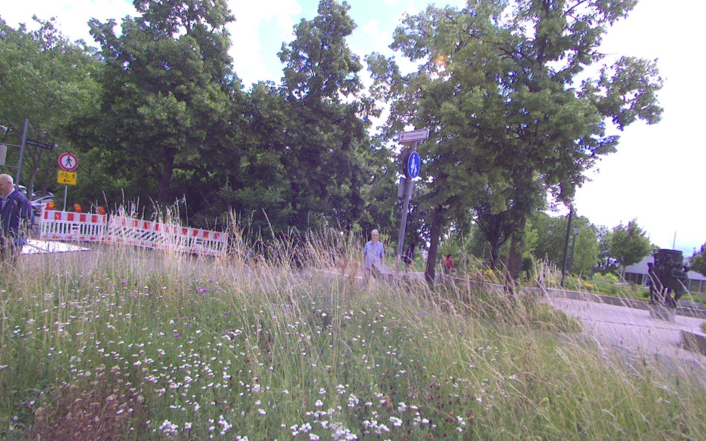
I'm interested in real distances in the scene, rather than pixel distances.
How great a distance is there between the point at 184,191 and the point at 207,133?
10.9ft

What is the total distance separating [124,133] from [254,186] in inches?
203

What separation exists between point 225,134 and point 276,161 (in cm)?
269

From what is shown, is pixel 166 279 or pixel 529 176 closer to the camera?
pixel 166 279

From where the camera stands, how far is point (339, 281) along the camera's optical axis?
5855 mm

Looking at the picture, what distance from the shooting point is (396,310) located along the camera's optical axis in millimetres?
5749

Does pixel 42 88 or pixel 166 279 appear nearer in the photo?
pixel 166 279

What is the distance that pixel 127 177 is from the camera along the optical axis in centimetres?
2086

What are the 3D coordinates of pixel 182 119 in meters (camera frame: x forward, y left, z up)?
(15.38, 6.30, 3.57)

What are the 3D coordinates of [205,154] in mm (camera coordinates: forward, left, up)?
(17215, 6110, 2605)

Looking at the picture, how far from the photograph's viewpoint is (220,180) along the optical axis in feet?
66.5

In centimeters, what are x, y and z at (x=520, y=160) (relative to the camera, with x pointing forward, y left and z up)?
(1137, -452, 154)

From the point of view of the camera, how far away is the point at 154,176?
22742mm

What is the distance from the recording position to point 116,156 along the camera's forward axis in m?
20.3

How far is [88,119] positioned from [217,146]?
4736 millimetres

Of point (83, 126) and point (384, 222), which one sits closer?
point (83, 126)

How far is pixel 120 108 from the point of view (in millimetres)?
15572

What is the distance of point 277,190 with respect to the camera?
16.9 metres

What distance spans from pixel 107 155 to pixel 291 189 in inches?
379

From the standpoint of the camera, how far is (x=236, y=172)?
17533mm

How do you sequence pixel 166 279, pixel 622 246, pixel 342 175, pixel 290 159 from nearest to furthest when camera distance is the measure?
pixel 166 279 → pixel 342 175 → pixel 290 159 → pixel 622 246

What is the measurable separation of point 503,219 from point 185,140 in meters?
20.3

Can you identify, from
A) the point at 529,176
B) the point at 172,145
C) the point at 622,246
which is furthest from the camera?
the point at 622,246
